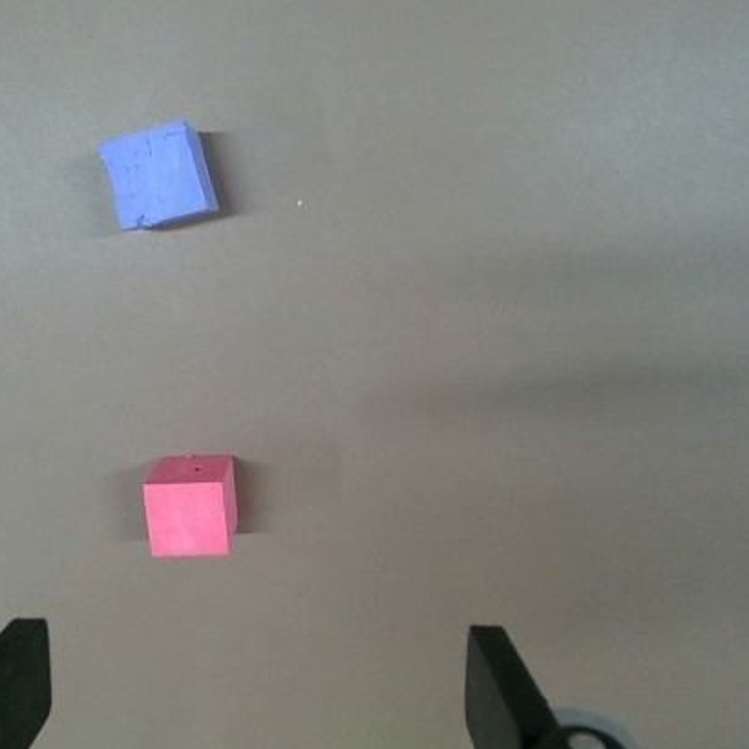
### In which horizontal direction in the image should the gripper be moved to increase its clearance from the pinkish-red foam cube @ (190, 494)?
right

### Which way in the image, up or down, should the robot move the pinkish-red foam cube @ (190, 494) to put it at the purple-blue cube @ (158, 168)?
up

### Which way — right or left — should the gripper move to line up with the purple-blue cube @ (158, 168)?
left

### Would a 5.8 inches advance along the gripper axis leave the fingertips short of the level of the pinkish-red foam cube @ (190, 494)?
yes

### Is it true that advancing the gripper 7 inches would make its fingertips overshoot the purple-blue cube @ (158, 168)?
no

